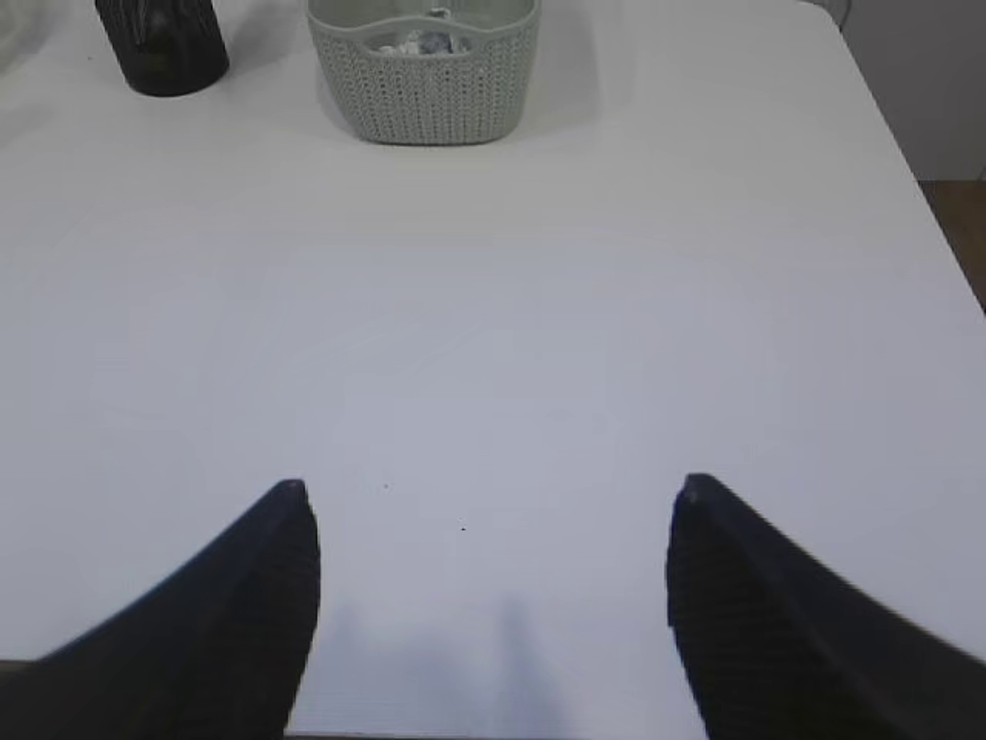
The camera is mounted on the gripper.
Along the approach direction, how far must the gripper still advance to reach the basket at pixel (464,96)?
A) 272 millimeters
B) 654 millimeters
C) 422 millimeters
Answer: C
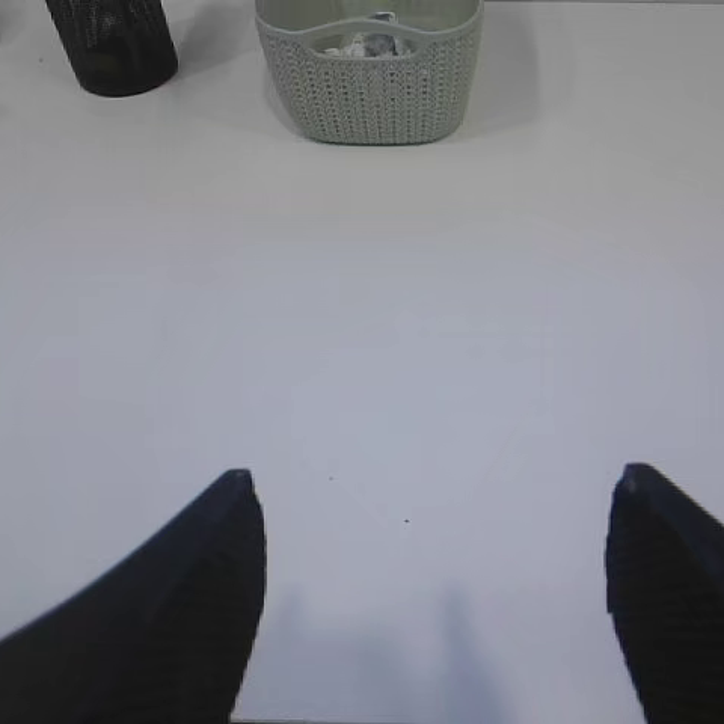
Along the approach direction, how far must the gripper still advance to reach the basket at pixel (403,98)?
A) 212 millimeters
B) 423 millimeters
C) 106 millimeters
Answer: B
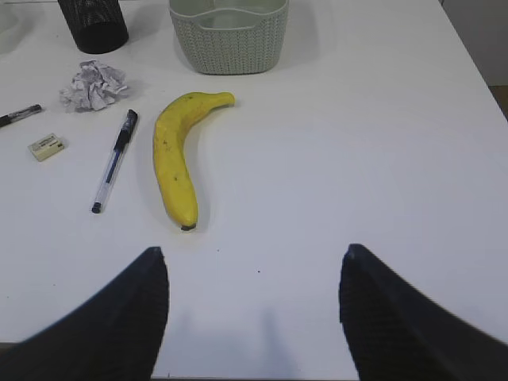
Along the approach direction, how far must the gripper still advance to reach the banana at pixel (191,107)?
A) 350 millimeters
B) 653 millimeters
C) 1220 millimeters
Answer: A
